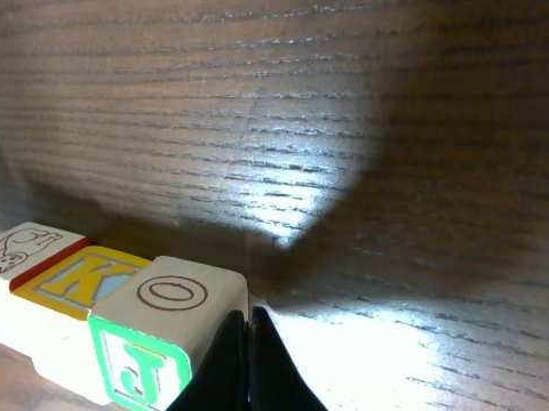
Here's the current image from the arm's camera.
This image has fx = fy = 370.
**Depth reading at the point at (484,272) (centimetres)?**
7.7

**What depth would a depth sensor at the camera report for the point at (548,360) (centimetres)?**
7.9

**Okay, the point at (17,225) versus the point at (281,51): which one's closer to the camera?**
point at (281,51)

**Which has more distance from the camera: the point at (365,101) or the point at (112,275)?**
point at (112,275)

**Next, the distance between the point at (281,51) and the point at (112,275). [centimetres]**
7.5

